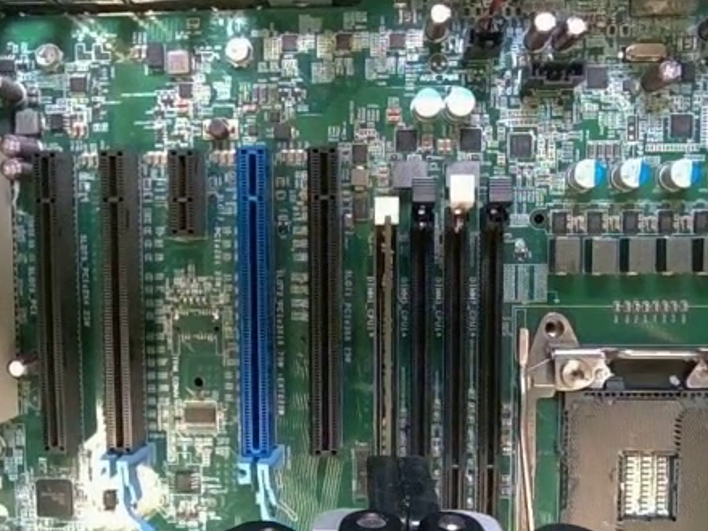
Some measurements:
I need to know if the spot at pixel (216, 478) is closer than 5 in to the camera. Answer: no
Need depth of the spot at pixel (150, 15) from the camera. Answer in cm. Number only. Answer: 19
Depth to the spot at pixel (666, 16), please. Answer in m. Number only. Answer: 0.18
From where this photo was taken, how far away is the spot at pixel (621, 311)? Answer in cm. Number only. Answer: 19
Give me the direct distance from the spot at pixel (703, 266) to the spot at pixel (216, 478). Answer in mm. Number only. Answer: 157
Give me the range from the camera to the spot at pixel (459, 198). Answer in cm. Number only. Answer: 17
